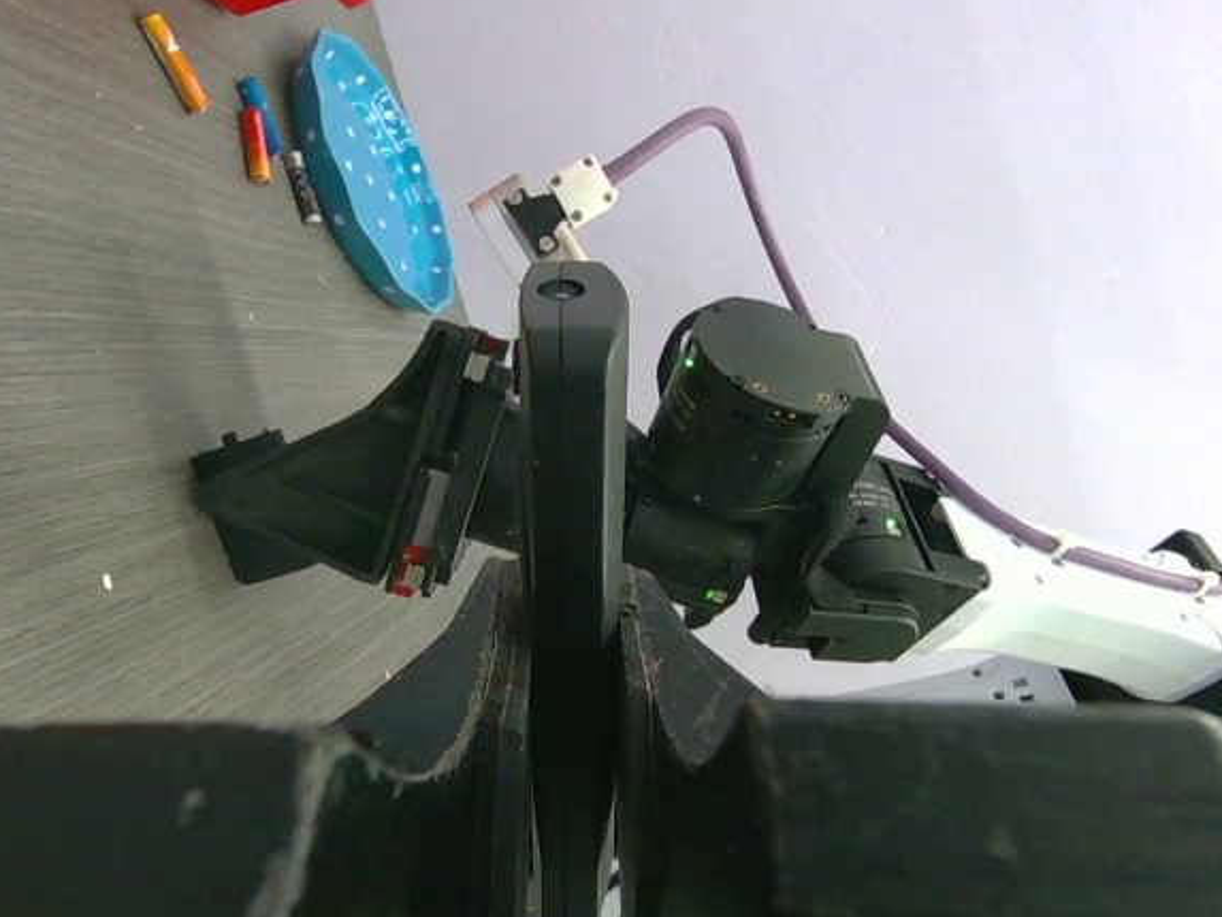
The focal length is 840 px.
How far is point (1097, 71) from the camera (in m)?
0.713
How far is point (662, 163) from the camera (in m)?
0.771
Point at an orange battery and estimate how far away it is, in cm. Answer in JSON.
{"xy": [156, 30], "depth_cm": 37.6}
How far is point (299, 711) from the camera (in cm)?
35.1
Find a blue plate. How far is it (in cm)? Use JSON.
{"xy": [365, 163], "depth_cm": 58.9}
